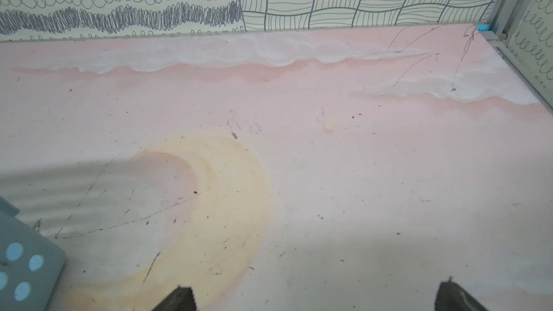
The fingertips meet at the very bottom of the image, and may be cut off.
[INFO] claw tip to the blue basket located at (1, 264) distance: 16.3 cm.
